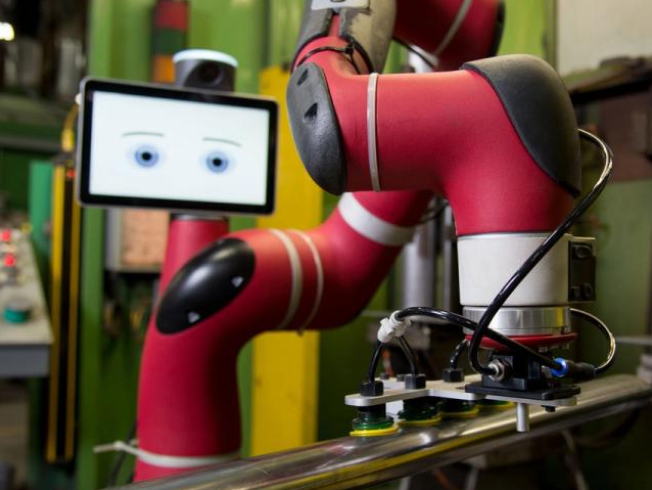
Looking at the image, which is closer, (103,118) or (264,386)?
(103,118)

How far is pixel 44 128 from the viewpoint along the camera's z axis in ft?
22.1

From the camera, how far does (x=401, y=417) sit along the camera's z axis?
645 millimetres

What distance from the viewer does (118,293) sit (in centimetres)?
213

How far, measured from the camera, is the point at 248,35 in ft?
7.91

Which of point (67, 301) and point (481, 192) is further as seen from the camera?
point (67, 301)

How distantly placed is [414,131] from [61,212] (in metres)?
1.75

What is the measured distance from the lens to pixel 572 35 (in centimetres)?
205

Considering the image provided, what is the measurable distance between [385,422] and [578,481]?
1.29 meters

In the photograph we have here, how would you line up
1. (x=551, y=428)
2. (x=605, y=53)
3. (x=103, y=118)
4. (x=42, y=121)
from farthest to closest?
1. (x=42, y=121)
2. (x=605, y=53)
3. (x=103, y=118)
4. (x=551, y=428)

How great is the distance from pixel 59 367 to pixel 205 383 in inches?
46.8

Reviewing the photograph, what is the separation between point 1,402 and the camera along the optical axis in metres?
5.49

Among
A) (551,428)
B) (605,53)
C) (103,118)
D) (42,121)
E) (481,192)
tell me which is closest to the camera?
(481,192)

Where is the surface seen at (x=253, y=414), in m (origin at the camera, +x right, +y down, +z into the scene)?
(-0.24, 0.56, 2.23)

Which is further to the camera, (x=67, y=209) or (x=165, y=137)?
(x=67, y=209)

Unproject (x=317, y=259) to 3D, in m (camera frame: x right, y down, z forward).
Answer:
(-0.01, 0.02, 1.06)

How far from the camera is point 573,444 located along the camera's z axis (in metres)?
1.77

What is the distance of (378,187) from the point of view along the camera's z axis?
0.61m

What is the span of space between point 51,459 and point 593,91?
1931mm

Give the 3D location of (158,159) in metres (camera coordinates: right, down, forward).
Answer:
(-0.28, -0.14, 1.13)

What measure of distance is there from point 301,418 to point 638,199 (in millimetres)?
1133

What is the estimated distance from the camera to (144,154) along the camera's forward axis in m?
1.12

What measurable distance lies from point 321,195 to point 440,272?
0.45 m
